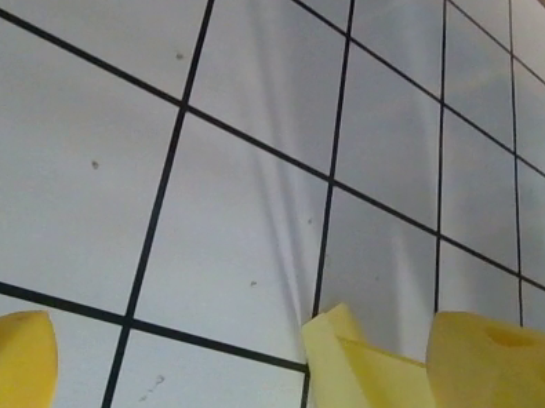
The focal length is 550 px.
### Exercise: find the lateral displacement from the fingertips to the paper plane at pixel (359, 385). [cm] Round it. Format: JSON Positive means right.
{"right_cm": 6}

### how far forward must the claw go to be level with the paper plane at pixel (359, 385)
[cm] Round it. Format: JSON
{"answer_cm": 11}

